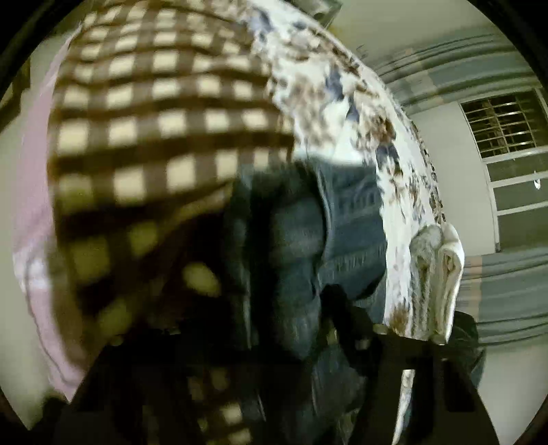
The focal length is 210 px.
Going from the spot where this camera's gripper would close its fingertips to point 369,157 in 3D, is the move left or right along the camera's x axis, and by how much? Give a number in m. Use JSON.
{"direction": "right", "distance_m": 0.140}

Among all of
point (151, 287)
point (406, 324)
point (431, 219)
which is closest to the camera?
point (151, 287)

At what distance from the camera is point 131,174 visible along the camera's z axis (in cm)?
8.1

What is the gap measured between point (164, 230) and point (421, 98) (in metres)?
1.988

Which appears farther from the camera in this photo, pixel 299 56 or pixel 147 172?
pixel 299 56

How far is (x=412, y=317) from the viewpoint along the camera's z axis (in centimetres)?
38.0

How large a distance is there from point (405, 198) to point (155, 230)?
441 millimetres

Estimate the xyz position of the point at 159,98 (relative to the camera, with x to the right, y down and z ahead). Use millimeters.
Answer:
(-69, -80, 93)

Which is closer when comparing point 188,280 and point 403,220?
point 188,280

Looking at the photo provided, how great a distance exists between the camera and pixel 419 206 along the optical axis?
0.485 meters

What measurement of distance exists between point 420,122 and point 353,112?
179.3 centimetres

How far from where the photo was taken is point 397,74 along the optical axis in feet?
4.063

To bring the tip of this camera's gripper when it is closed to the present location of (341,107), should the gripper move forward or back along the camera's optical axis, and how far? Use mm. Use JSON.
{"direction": "forward", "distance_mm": 106}

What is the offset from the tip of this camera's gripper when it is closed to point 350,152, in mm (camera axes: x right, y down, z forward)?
(94, -134, 109)

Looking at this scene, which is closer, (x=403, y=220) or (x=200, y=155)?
(x=200, y=155)

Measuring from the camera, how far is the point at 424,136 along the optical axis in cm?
136.3

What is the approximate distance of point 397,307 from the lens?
30.1 centimetres

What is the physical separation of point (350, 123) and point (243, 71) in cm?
18.0

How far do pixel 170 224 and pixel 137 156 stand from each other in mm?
40

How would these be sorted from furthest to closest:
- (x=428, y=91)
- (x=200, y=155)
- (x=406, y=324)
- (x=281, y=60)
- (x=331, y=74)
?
(x=428, y=91) → (x=406, y=324) → (x=331, y=74) → (x=281, y=60) → (x=200, y=155)

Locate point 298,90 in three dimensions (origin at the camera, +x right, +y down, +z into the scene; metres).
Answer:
(0.023, -0.140, 0.175)

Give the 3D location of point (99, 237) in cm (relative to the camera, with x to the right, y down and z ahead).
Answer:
(-7.6, 0.2, 6.7)

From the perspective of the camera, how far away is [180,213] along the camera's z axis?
0.099 metres

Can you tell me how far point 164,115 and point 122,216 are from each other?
0.063 meters

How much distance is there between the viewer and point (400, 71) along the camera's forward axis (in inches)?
47.35

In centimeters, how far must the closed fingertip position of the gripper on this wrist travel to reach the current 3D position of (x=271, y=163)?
8.5

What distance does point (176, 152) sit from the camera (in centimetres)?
9.9
